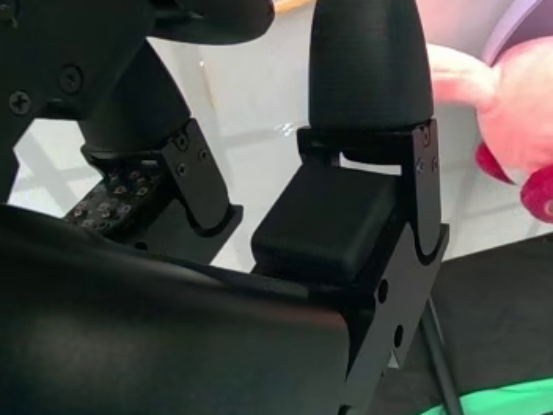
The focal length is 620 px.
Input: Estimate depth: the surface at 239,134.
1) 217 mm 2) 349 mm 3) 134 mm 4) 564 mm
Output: 2) 349 mm
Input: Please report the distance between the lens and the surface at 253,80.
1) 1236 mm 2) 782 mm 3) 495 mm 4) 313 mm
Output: 4) 313 mm
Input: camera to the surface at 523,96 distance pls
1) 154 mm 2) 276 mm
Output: 2) 276 mm
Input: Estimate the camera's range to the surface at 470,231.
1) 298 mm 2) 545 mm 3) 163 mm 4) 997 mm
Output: 2) 545 mm
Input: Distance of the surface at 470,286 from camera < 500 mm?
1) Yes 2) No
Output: 2) No
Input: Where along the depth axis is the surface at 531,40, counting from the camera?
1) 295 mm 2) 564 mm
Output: 1) 295 mm
